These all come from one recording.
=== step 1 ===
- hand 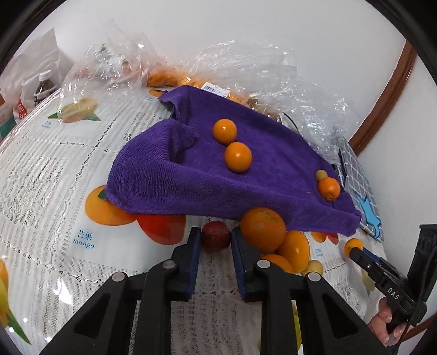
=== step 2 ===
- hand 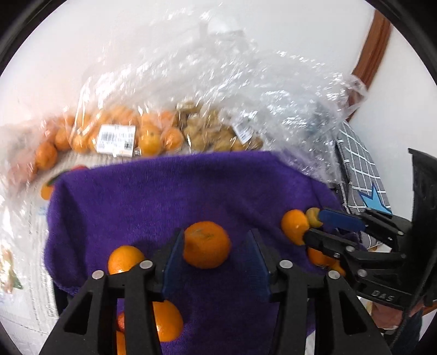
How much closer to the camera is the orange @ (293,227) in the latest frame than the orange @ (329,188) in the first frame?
0.069 m
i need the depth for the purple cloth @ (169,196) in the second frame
0.176 m
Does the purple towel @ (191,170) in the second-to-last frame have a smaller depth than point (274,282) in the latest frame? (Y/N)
N
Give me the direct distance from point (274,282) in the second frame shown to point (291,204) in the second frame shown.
0.162 m
